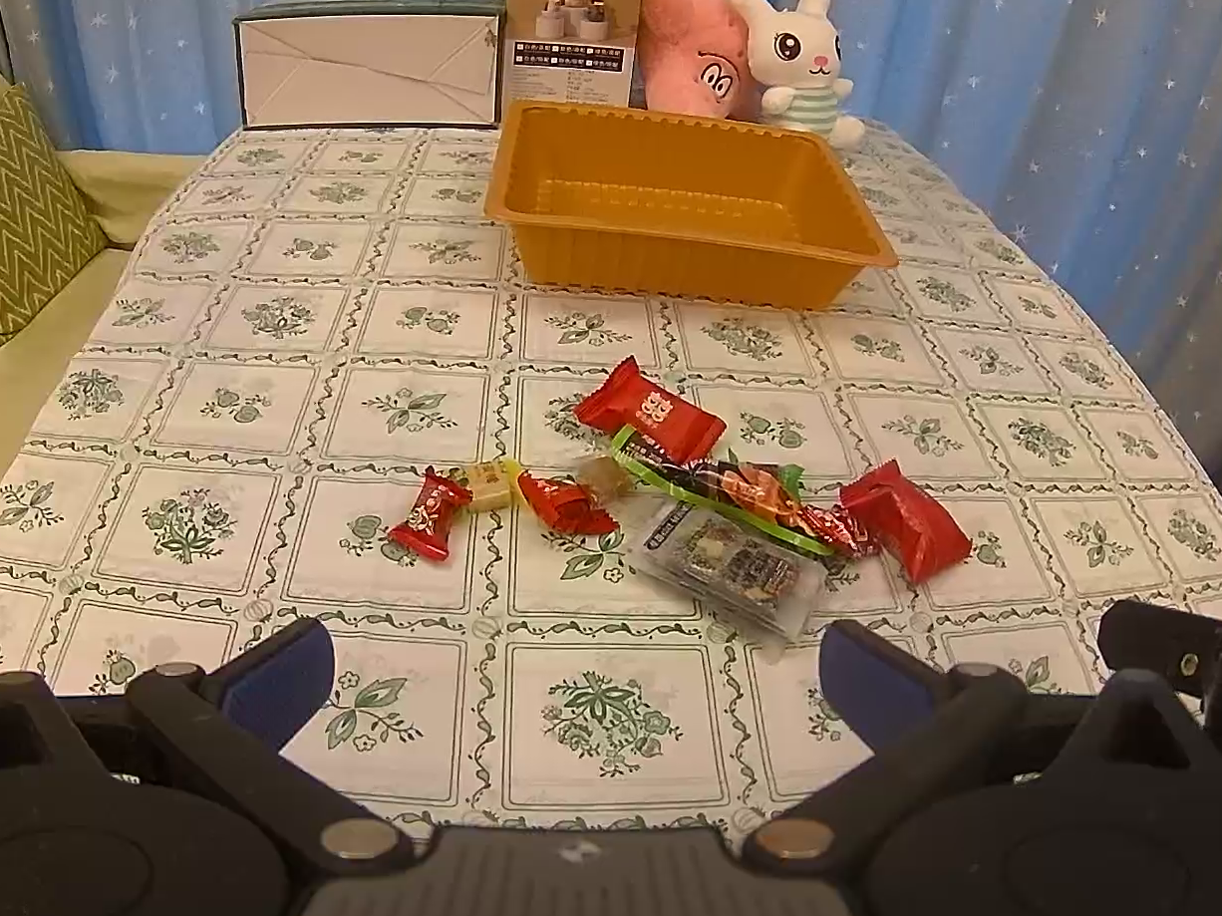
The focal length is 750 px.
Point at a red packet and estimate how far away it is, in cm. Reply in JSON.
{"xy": [439, 500], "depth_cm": 33.4}
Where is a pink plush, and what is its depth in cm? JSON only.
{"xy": [694, 37], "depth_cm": 69.1}
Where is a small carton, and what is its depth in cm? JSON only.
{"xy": [572, 1], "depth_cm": 64.5}
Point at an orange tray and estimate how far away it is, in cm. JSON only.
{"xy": [622, 198], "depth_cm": 60.2}
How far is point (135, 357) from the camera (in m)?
0.413
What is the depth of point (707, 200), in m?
0.614
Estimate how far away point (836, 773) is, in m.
0.270
